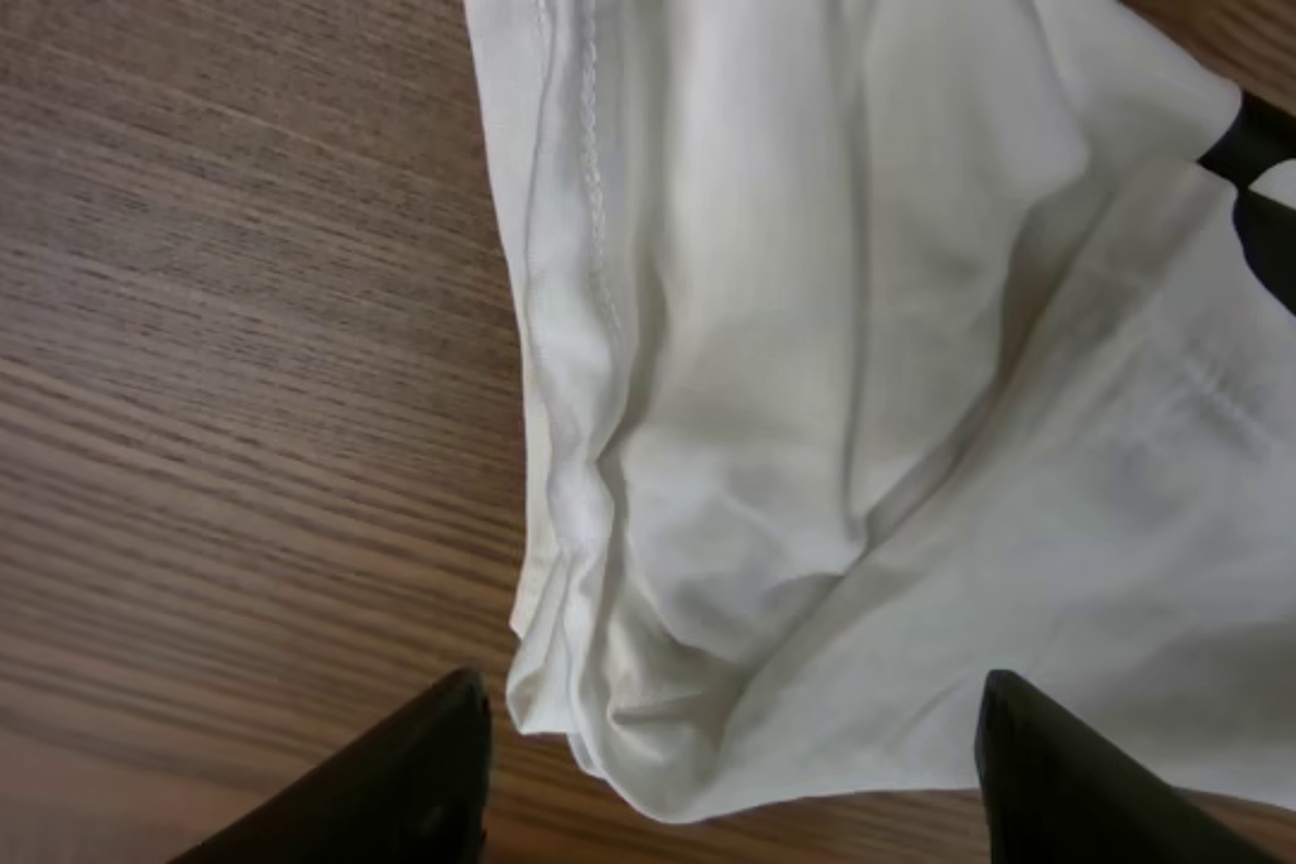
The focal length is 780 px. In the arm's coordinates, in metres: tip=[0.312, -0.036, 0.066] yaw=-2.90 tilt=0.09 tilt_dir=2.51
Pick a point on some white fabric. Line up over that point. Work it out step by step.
White fabric: at (949, 435)
Going straight down, the gripper lands at: (717, 453)
Gap right in the image ~ 0.047 m
Gap up in the image ~ -0.001 m
Image right, in the arm's axes = (cos(yaw), sin(yaw)) = (cos(-2.90), sin(-2.90)) = (-0.971, -0.239)
Image up, in the arm's axes = (-sin(yaw), cos(yaw)) = (0.239, -0.971)
Move = gap right * image right + gap up * image up = 0.047 * (-0.971, -0.239) + (-0.001) * (0.239, -0.971) = (-0.046, -0.010) m
Goal = tip + move = (0.312, -0.036) + (-0.046, -0.010) = (0.266, -0.046) m
Distance to move = sqrt((-0.046)**2 + (-0.010)**2) = 0.047 m
Already lined up (within 0.02 m)? 0.047 >= 0.02, so no
